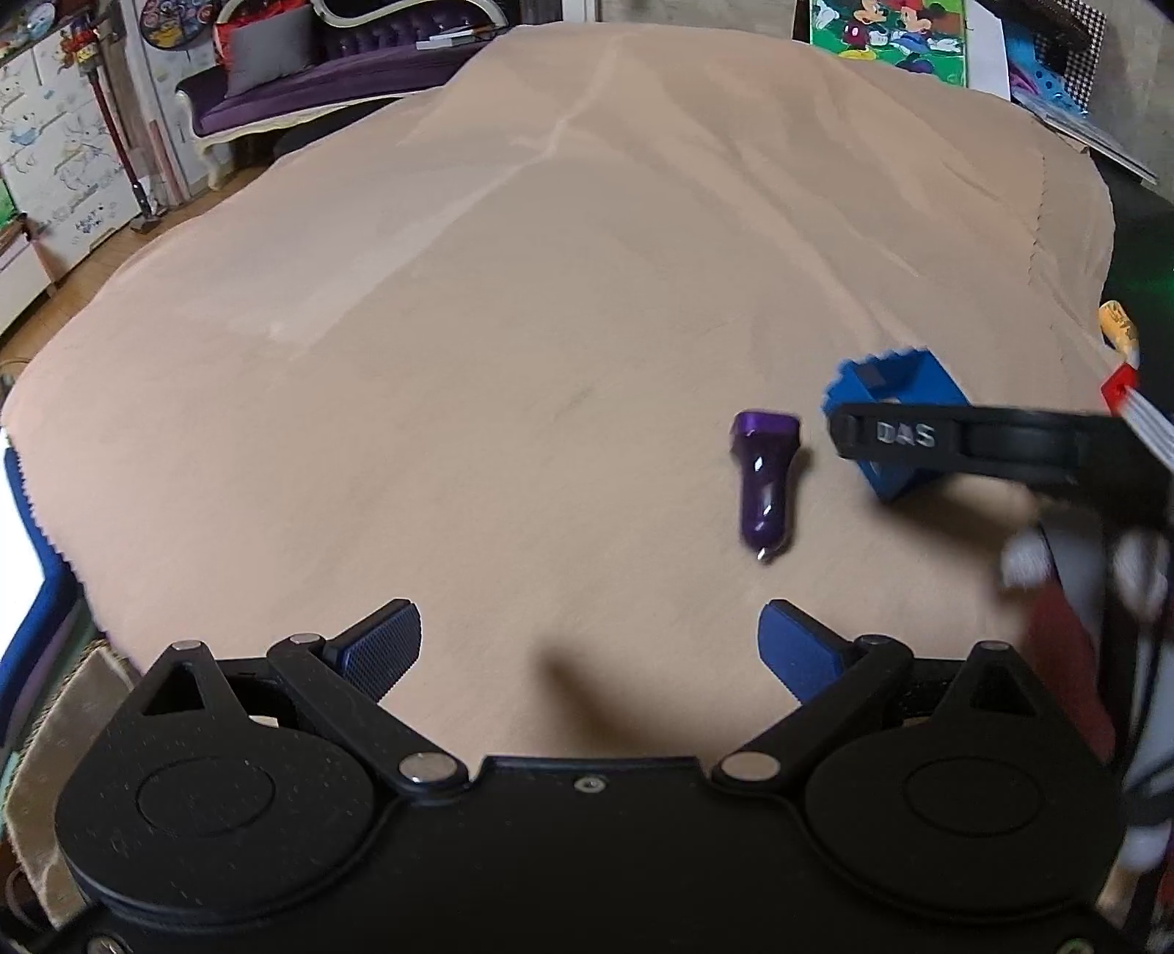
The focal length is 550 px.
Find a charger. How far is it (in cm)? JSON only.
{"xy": [764, 478], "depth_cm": 21.4}
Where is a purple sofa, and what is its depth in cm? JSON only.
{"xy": [331, 81], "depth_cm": 124.5}
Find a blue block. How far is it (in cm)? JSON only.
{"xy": [903, 382], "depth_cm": 23.4}
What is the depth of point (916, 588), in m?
0.20
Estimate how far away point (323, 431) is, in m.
0.27
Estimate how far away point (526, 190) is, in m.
0.40
